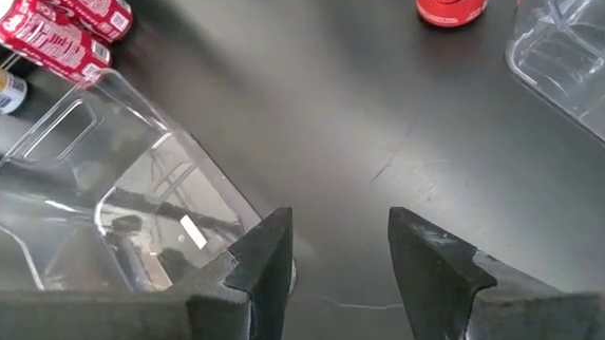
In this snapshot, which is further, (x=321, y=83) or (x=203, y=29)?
(x=203, y=29)

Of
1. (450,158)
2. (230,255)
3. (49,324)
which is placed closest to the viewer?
(49,324)

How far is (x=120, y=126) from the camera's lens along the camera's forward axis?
35.3 cm

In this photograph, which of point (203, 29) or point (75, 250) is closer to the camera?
point (75, 250)

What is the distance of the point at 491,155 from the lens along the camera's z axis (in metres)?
0.282

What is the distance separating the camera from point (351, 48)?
1.164ft

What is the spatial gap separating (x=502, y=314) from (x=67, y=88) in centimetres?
57.2

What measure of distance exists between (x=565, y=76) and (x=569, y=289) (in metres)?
0.172

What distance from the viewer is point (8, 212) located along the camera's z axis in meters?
0.311

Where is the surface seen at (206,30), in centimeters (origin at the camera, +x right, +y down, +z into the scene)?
(-12.0, -17.5, 42.7)

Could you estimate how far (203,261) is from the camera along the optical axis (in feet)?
1.102

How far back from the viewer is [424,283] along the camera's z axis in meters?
0.079

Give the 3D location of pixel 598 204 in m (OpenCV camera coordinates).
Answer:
(0.220, 0.026, 0.250)

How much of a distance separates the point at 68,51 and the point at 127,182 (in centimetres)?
16.9

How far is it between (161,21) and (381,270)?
0.418m

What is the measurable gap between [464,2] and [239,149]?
0.250 m

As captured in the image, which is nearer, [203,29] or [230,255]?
[230,255]

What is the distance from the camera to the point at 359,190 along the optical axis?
1.013 feet

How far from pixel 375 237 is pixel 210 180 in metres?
0.177

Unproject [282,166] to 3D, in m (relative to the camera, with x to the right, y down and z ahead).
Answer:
(-0.020, -0.004, 0.340)

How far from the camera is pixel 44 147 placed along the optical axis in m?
0.322

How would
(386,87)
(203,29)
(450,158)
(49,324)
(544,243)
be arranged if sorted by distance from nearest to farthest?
1. (49,324)
2. (544,243)
3. (450,158)
4. (386,87)
5. (203,29)

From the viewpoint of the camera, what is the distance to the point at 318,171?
32.6 cm
